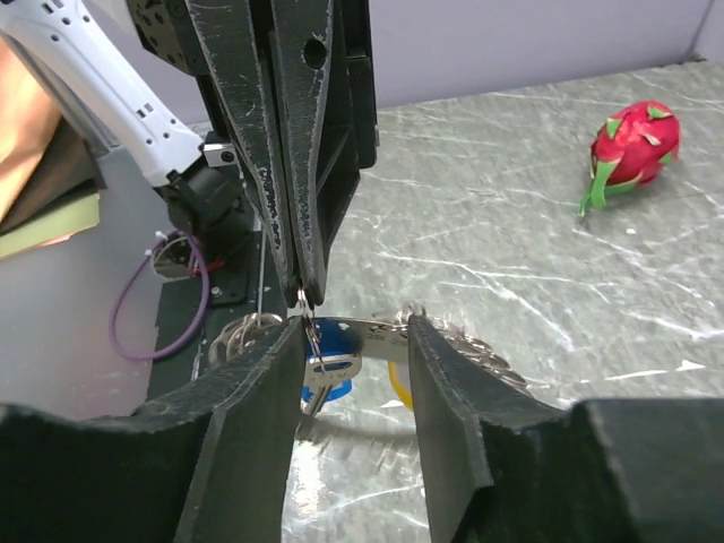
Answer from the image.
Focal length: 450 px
In the actual world, pixel (250, 281) is how far from pixel (541, 260)? [inches] Just the number.
Answer:
14.2
Between pixel (351, 74) and pixel (696, 61), how much farther out is the latter? [inches] Just the number.
Answer:
21.9
What depth would a depth sensor at the camera report for pixel (265, 278)? [inches] Just the number.
Answer:
22.5
depth of pixel (23, 356)
[inches] Just the number.
Answer:
21.3
Say the depth of pixel (513, 197). [inches] Just the number.
Answer:
23.7
From where this photo was taken, how far away is pixel (250, 281)? [inches] Just the number.
Answer:
22.2
What is the depth value of pixel (541, 260)? [inches] Just the number.
Answer:
21.2
I need the actual distance from pixel (351, 74) to pixel (23, 356), not the on-screen one. [inches] Just the number.
Answer:
23.1
